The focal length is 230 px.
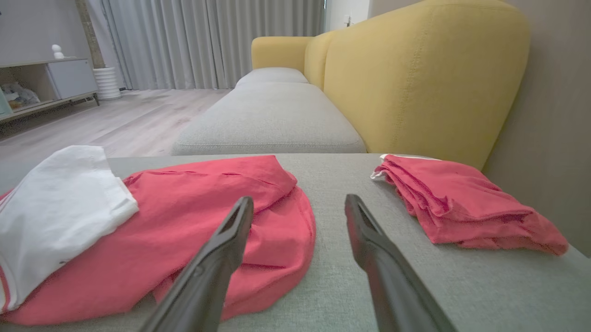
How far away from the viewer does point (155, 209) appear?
18.7cm

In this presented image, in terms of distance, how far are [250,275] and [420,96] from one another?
534mm

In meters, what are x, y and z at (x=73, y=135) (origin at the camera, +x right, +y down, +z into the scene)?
(-1.637, -0.357, 1.612)

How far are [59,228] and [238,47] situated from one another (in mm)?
3583

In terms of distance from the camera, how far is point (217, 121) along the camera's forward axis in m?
0.675

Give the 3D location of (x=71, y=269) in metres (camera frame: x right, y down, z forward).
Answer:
(-0.168, 0.065, 0.163)

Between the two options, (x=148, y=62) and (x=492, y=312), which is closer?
(x=492, y=312)

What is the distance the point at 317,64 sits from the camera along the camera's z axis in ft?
5.256

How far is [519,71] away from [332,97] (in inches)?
31.28

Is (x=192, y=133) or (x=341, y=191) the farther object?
(x=192, y=133)

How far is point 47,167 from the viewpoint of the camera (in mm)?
196

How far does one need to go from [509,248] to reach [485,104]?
17.21 inches

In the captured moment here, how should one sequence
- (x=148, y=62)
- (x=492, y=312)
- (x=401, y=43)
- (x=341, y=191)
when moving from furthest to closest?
(x=148, y=62) → (x=401, y=43) → (x=341, y=191) → (x=492, y=312)

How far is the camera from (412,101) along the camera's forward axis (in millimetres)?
521

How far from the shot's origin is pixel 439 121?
53.0cm

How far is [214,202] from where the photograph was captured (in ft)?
0.690

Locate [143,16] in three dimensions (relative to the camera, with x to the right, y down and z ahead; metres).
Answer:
(-1.999, -2.199, 2.871)

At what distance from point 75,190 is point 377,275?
246 millimetres

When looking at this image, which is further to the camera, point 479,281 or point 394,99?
point 394,99

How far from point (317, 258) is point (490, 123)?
0.596 metres

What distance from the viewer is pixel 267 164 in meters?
0.258

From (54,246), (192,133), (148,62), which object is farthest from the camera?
(148,62)

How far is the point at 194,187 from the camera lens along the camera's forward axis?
0.210 meters
